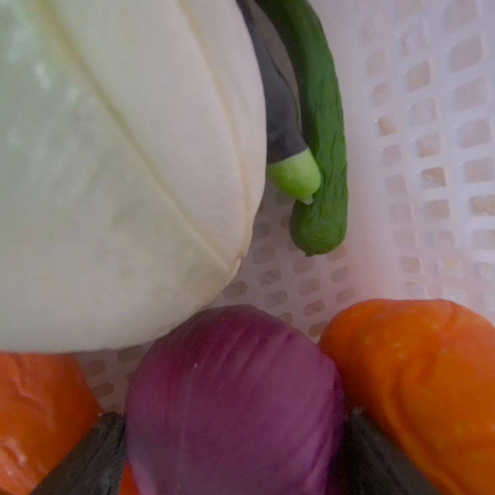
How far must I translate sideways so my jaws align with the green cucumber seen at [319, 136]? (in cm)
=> 3.5 cm right, roughly.
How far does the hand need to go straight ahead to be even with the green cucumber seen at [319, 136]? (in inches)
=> About 2.4 in along the axis.
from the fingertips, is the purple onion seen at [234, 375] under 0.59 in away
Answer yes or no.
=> no
